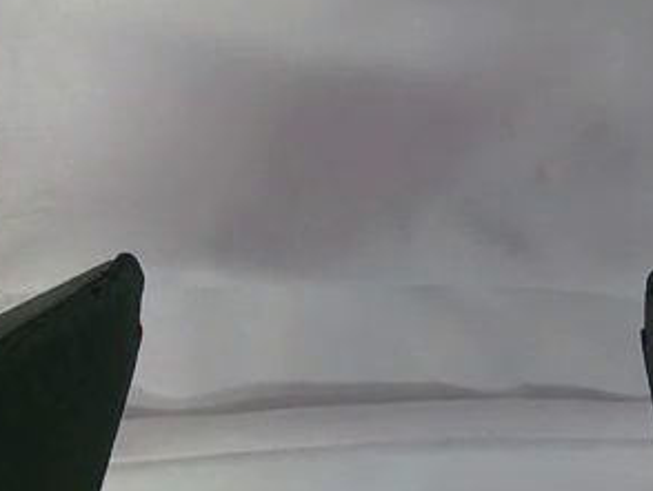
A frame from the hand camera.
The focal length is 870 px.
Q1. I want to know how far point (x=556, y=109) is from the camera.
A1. Approximately 7.7 in

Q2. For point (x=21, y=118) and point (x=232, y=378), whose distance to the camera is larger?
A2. Point (x=232, y=378)

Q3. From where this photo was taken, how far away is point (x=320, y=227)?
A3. Approximately 8.3 in

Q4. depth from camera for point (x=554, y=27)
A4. Approximately 7.3 in

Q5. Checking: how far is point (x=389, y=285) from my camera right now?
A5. Approximately 8.5 in

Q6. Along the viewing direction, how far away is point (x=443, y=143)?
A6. Approximately 7.8 in

